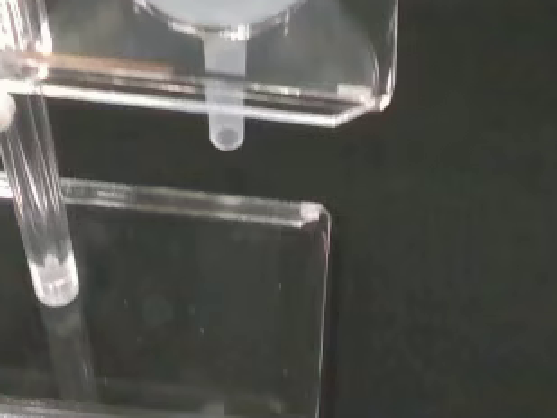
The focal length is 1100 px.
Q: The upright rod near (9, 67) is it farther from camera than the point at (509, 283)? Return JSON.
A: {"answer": false}
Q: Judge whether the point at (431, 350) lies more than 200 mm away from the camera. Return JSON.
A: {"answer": true}
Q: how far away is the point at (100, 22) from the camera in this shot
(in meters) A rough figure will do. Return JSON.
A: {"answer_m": 0.24}
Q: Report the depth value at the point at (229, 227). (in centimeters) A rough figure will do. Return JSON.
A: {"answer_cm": 43}
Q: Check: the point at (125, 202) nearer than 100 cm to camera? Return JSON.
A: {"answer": true}
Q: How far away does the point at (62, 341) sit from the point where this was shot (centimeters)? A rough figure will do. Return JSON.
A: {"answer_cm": 40}
